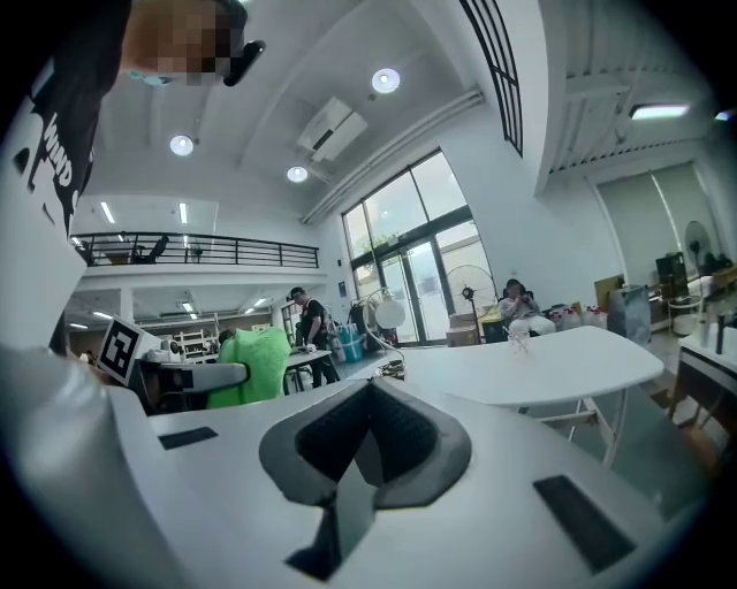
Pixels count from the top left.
Seen from the camera, of the cloth at column 256, row 361 and the spot at column 305, row 163 the further one is the spot at column 305, row 163.
Between the spot at column 255, row 290 and the cloth at column 256, row 361, the distance is 5.78 metres.
Comparing the spot at column 255, row 290 with the spot at column 412, row 228, the nearer to the camera is the spot at column 412, row 228.
